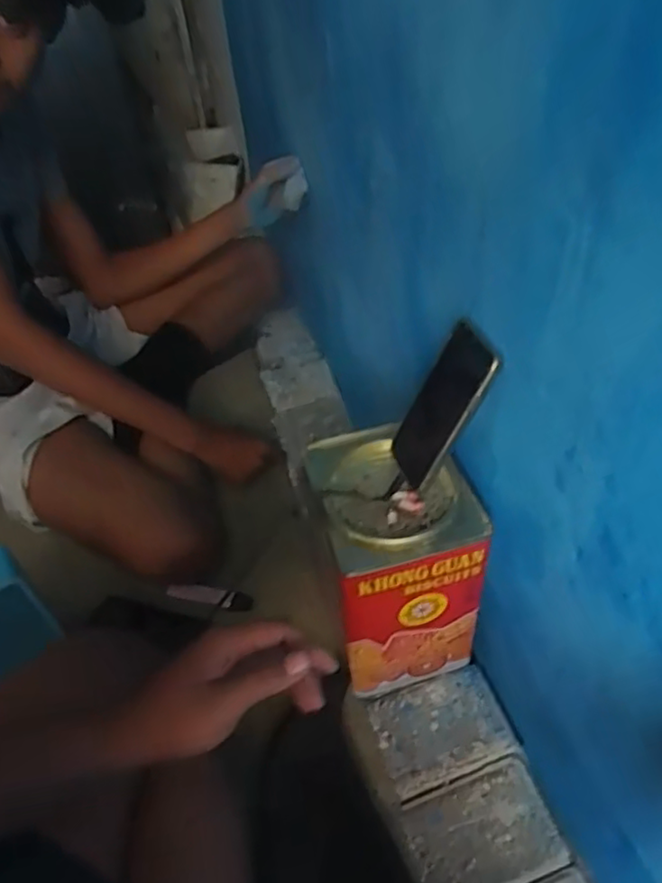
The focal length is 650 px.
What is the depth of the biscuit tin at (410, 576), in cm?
70.5
